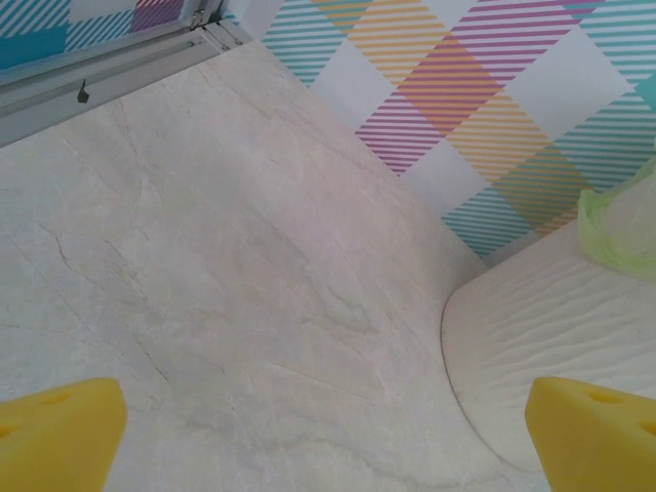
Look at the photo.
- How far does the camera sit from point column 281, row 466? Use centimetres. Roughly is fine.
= 29
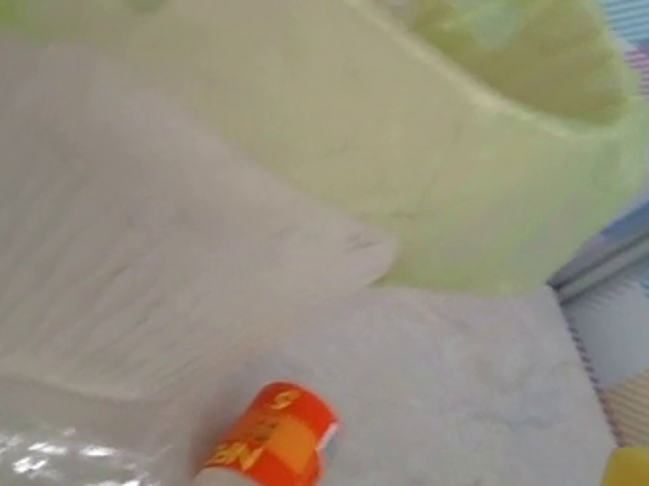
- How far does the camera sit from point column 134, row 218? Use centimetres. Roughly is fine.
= 26
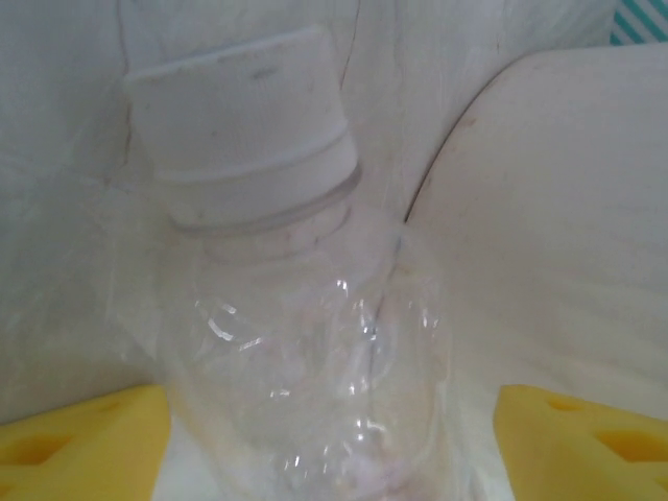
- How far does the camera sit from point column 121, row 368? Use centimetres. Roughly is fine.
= 8
